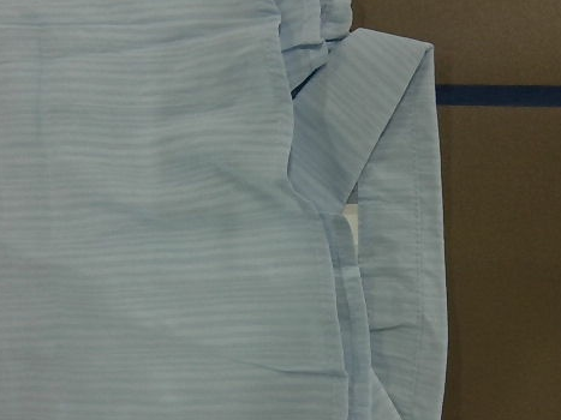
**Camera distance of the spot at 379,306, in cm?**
approximately 26.4 cm

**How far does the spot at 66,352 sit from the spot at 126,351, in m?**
approximately 0.034 m

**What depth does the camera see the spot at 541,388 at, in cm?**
approximately 24.8 cm

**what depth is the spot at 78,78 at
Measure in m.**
approximately 0.297 m

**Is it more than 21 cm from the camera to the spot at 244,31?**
yes

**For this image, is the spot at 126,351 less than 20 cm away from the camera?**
no

